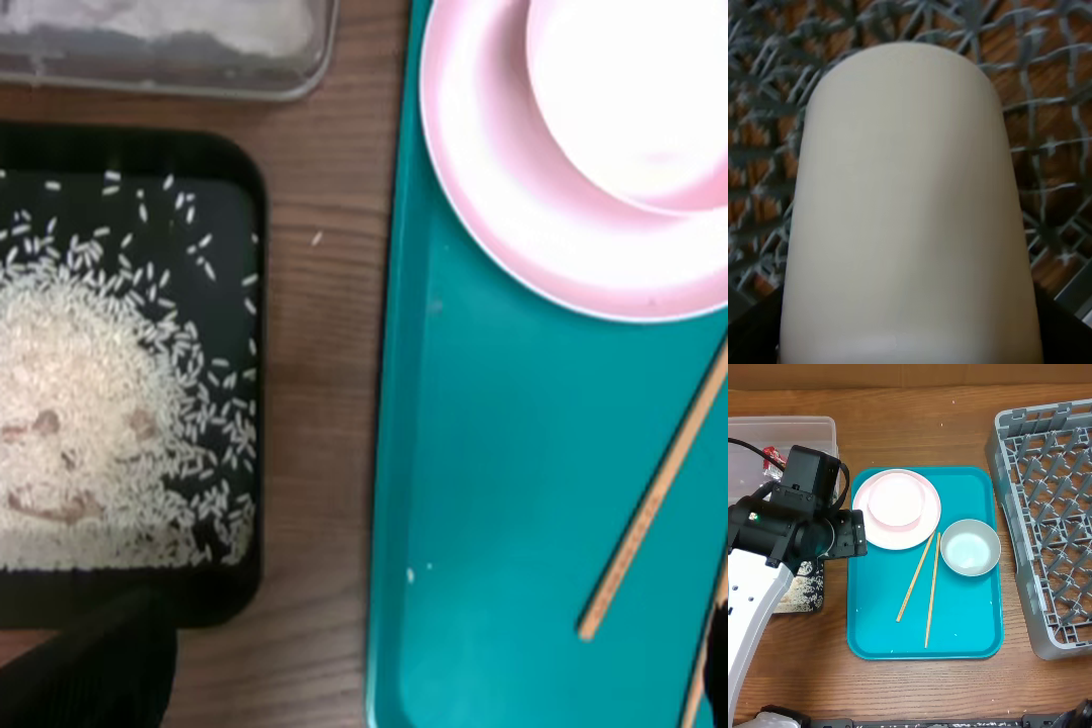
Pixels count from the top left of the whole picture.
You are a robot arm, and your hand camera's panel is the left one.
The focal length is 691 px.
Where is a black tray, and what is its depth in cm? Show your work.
Pixel: (223, 191)
Opposite edges: (16, 125), (16, 625)
Apparent span = 625 - 125 = 500 px
True span: about 19.7 cm
Distance = focal length * true span / apparent span = 691 * 19.7 / 500 = 27.2 cm
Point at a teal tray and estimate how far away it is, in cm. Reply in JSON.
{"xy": [485, 528], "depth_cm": 30.9}
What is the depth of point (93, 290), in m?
0.28
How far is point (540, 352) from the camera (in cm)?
30.4
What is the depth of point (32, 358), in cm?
27.6
